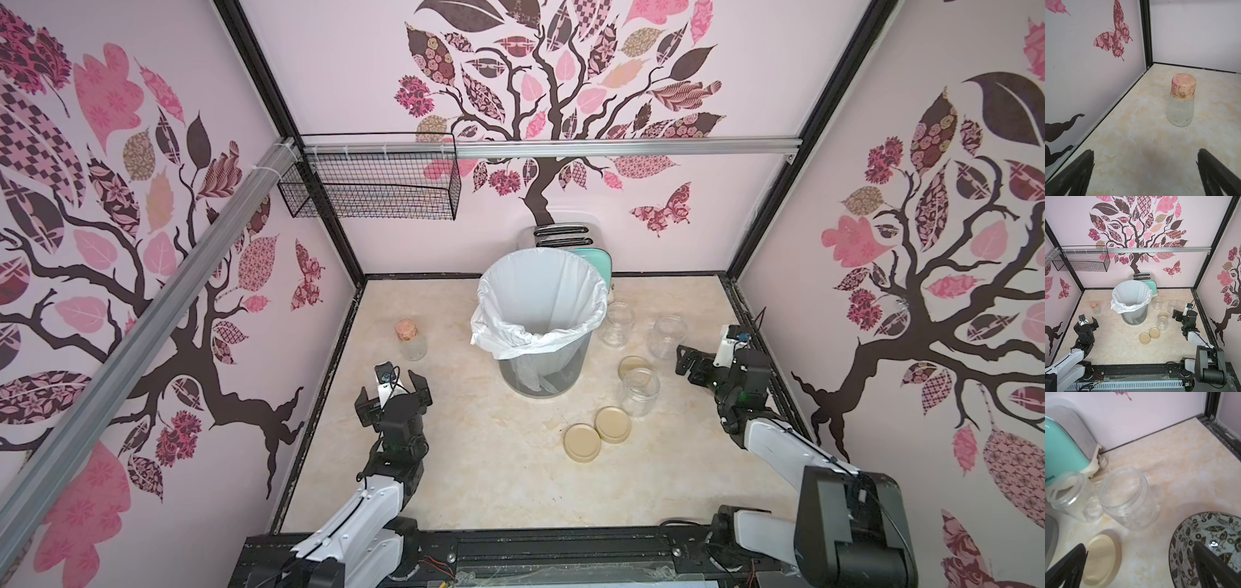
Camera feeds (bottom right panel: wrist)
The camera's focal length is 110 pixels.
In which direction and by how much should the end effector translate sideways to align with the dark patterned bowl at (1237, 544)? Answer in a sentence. The left-right offset of the dark patterned bowl at (1237, 544) with respect to the end effector is 14.1 cm to the right.
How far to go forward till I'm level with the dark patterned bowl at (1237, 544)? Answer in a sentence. Projected onto the approach axis, the distance from the fingertips to the dark patterned bowl at (1237, 544) comes to 4.5 cm.
